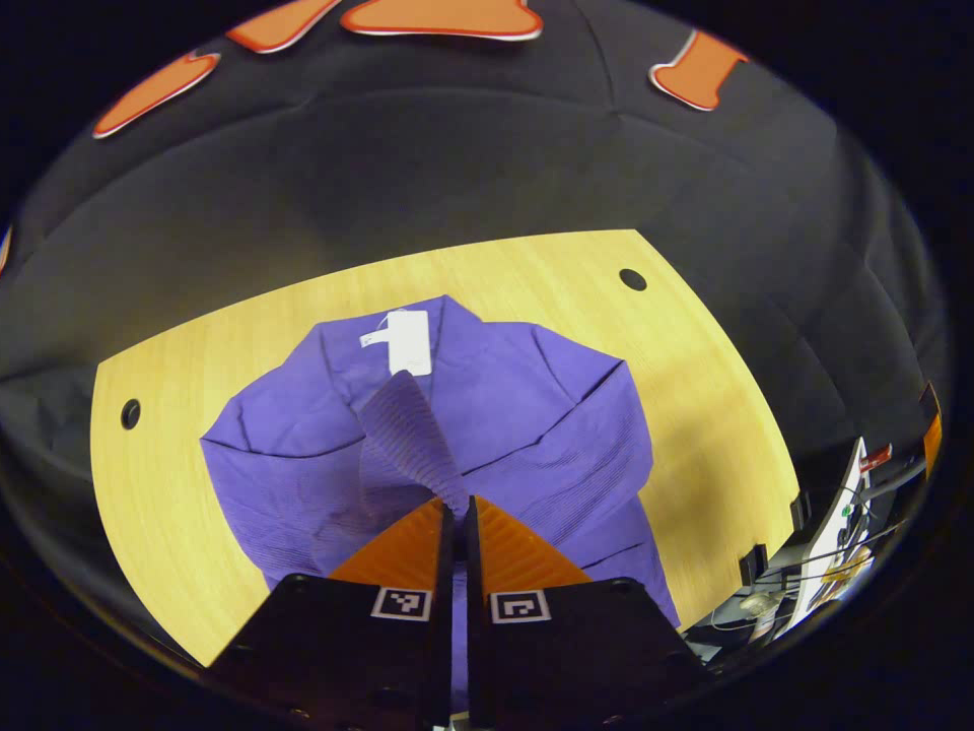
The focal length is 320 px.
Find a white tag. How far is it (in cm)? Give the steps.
Pixel: (403, 333)
Opposite edges: (360, 342), (428, 342)
Size in the image = 428 - 360 = 68 px
Actual size ≈ 8.5 cm
Depth = focal length · actual size / size in the image = 320 · 8.5 / 68 = 40.0 cm
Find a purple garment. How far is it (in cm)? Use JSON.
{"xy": [525, 399], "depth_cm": 35.6}
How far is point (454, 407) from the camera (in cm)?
35.2
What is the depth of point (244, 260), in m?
0.34
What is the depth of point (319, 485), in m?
0.27
